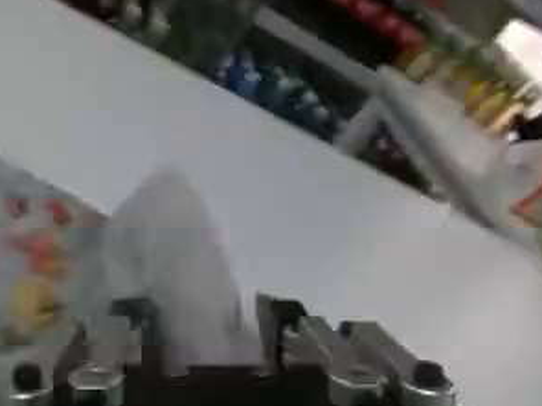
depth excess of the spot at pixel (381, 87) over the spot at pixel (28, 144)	1.01 m
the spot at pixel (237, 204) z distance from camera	0.46 m
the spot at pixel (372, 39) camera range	1.51 m
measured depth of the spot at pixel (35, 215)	0.30 m
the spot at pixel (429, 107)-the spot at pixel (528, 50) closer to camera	The spot at pixel (429, 107)
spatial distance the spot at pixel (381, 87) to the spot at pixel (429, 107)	0.12 m
